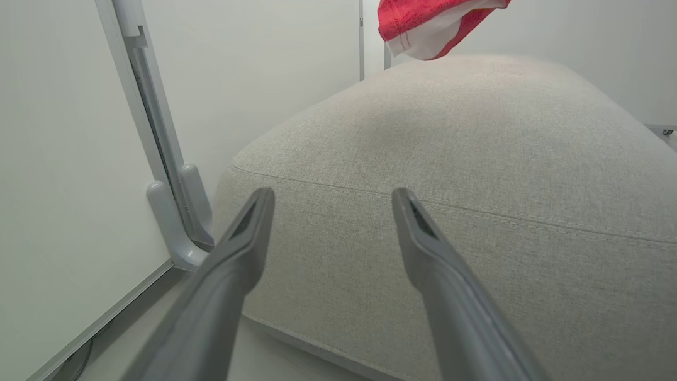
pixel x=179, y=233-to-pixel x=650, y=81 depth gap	28.2 centimeters.
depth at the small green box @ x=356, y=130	Small green box not found.
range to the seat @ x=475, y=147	31.6 centimeters.
